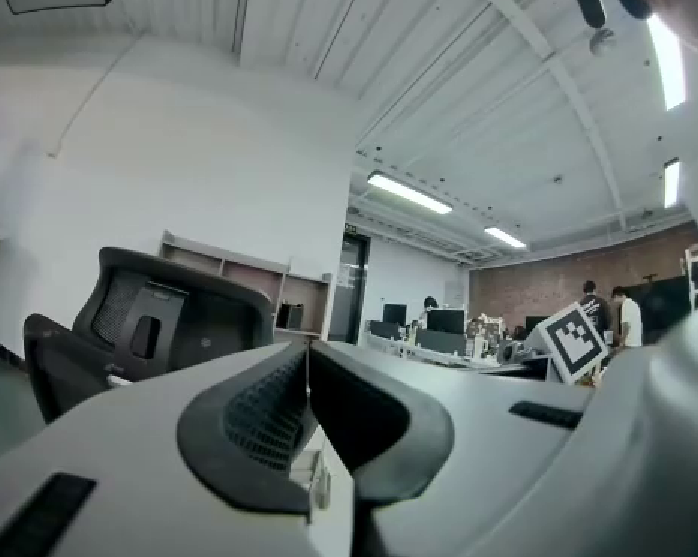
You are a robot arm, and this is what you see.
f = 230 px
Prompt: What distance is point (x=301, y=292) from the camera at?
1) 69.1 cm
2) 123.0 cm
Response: 2)

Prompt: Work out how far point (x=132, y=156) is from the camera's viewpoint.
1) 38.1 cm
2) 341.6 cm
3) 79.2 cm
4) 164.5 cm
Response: 3)

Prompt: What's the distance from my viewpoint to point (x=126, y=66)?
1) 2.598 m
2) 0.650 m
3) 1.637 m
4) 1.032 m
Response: 2)

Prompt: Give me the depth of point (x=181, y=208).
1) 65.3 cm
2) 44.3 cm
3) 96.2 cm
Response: 3)

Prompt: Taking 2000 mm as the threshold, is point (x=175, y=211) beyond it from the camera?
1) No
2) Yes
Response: 1)

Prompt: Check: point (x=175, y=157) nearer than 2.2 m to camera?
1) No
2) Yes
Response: 2)

